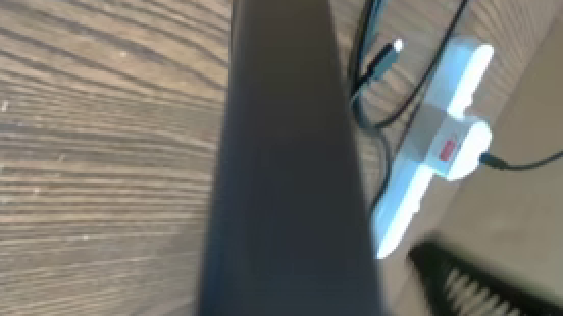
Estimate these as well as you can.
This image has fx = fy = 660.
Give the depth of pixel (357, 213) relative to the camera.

6.2 cm

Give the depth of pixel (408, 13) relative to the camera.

44.8 cm

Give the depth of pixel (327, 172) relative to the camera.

6.6 cm

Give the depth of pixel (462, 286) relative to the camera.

30.1 cm

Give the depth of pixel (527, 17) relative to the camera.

77.9 cm

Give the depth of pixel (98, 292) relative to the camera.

28.6 cm

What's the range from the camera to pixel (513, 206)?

94.2 cm

